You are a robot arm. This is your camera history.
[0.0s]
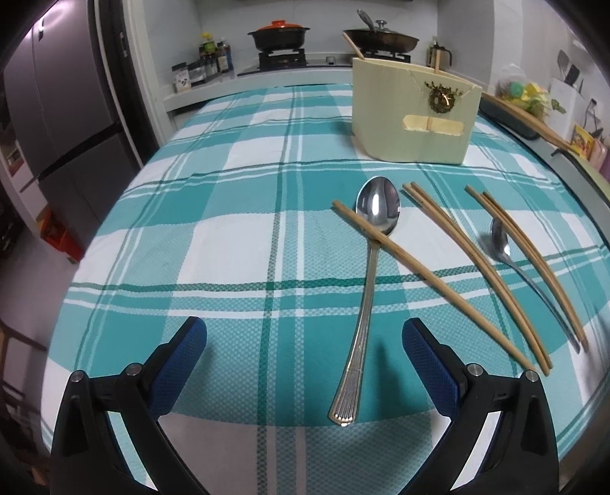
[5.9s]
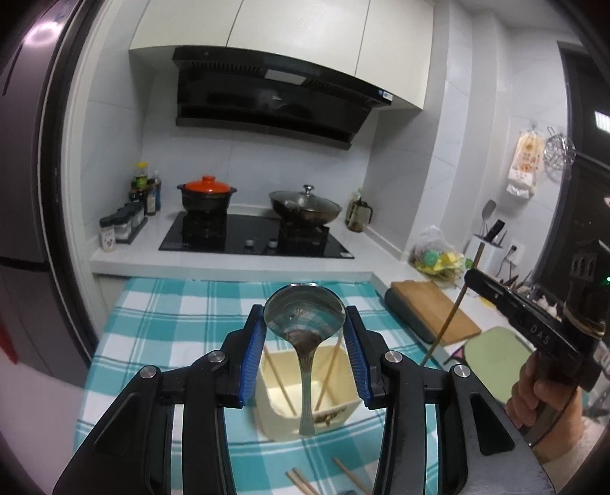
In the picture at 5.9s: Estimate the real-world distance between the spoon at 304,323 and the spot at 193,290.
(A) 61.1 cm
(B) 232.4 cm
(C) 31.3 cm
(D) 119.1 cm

(A) 61.1 cm

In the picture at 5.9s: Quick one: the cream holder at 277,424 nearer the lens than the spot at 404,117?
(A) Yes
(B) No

(A) Yes

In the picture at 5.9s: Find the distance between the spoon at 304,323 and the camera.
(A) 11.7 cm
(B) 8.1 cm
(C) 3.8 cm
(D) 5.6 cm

(A) 11.7 cm

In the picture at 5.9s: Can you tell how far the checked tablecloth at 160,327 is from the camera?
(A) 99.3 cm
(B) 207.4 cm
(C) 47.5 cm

(C) 47.5 cm

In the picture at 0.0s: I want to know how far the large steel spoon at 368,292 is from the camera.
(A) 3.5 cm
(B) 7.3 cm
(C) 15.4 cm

(C) 15.4 cm

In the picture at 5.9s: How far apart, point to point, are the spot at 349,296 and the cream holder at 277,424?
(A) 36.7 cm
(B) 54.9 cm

(B) 54.9 cm

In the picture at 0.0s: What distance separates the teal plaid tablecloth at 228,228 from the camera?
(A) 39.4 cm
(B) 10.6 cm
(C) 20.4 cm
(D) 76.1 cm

(C) 20.4 cm

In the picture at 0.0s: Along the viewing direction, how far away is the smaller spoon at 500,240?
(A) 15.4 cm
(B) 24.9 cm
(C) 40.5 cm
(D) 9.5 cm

(A) 15.4 cm

